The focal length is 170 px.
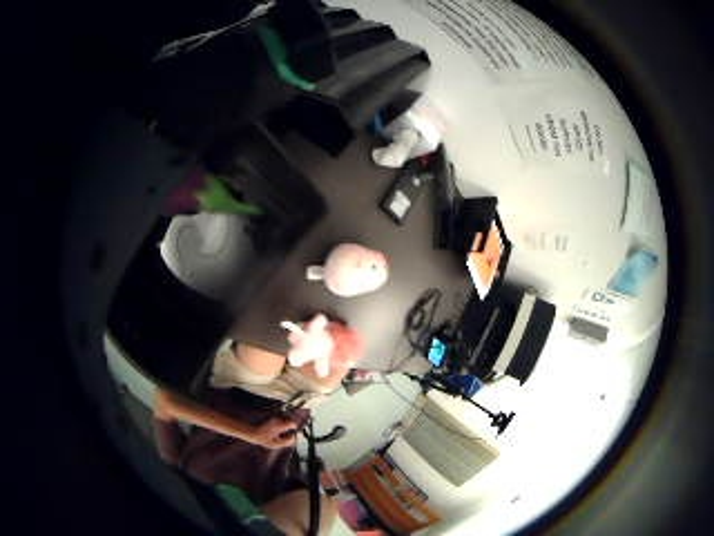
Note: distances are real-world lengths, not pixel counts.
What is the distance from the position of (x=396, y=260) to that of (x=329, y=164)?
0.30m

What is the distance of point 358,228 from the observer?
397mm

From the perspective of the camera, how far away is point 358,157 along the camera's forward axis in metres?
0.37

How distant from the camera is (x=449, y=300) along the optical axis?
62.0cm

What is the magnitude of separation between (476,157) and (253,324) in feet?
2.40

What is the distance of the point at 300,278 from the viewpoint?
13.70 inches

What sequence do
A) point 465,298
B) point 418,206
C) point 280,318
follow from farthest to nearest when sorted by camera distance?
1. point 465,298
2. point 418,206
3. point 280,318

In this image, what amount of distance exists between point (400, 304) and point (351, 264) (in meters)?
0.27

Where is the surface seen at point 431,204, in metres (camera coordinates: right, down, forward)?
(0.222, -0.173, 0.502)

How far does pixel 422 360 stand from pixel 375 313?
37.8 centimetres

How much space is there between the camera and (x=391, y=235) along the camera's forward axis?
446mm

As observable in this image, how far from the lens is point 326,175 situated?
345mm

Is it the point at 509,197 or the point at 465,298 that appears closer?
the point at 509,197

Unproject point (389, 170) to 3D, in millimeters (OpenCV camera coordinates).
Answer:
(72, -234, 417)

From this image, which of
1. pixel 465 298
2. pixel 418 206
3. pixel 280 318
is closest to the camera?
pixel 280 318

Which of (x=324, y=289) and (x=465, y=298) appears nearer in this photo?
(x=324, y=289)

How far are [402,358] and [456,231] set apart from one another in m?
0.49

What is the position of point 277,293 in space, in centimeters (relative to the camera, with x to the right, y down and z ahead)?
(-17.8, 7.5, 32.8)

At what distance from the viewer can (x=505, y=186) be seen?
0.41 metres

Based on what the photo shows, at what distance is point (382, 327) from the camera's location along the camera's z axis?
47.5cm

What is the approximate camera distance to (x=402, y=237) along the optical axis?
0.47m

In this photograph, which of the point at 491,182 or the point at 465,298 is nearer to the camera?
the point at 491,182

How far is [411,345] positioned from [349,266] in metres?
0.41
